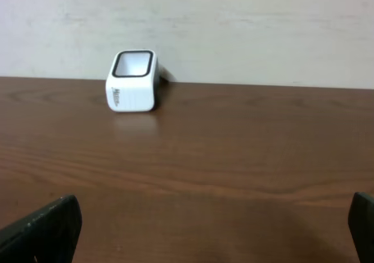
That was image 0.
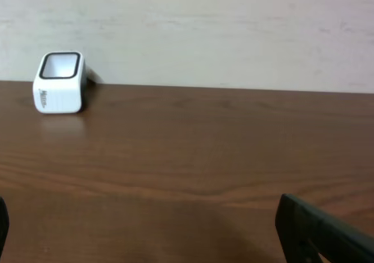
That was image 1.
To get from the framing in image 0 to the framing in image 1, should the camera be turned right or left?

right

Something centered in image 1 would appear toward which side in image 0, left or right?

right

